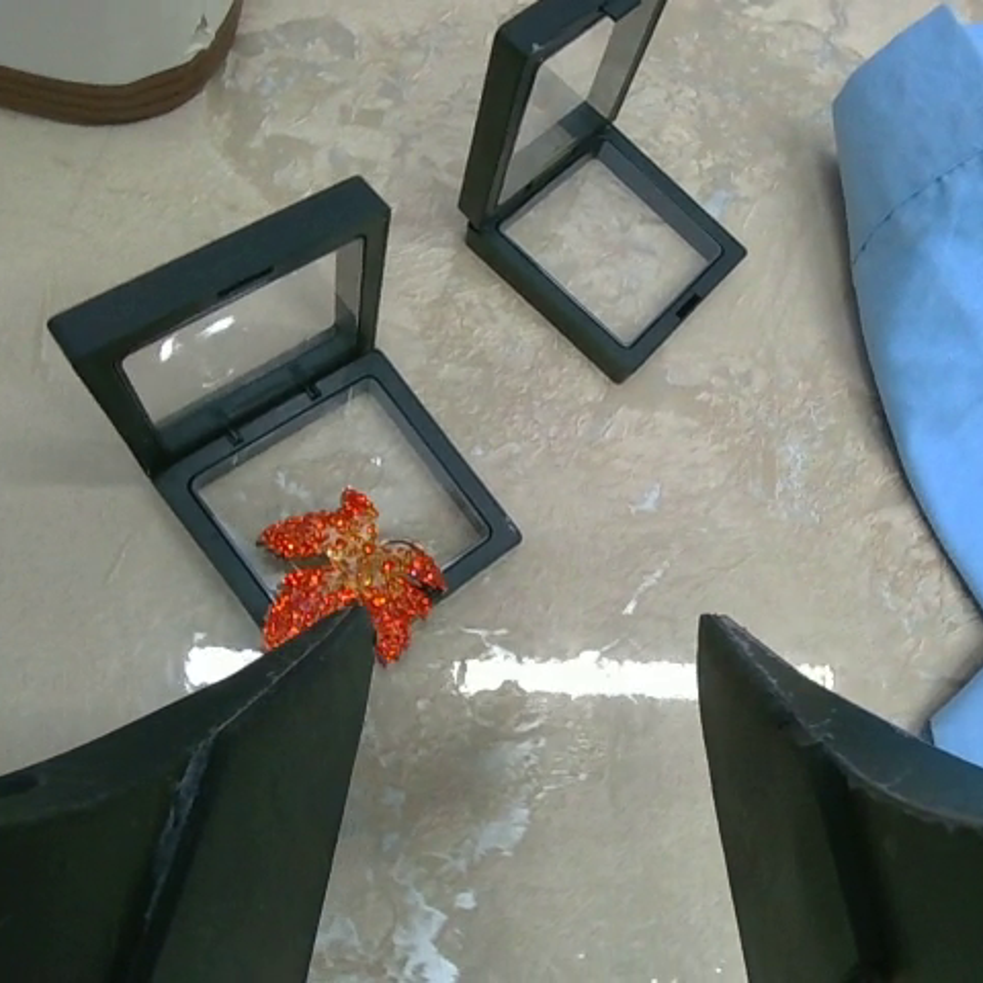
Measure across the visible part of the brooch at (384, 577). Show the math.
True size ≈ 4.0 cm
Edges: (287, 565), (445, 585)
Size in the image = sqrt((445 - 287)^2 + (585 - 565)^2) = 159 px
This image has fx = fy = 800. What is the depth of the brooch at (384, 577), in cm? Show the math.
Distance = focal length * true size / size in the image = 800 * 4.0 / 159 = 20.1 cm
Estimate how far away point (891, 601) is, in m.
0.261
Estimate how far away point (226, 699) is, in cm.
9.8
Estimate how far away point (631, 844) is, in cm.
21.6
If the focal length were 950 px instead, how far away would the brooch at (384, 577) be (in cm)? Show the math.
Distance = focal length * true size / size in the image = 950 * 4.0 / 159 = 23.9 cm
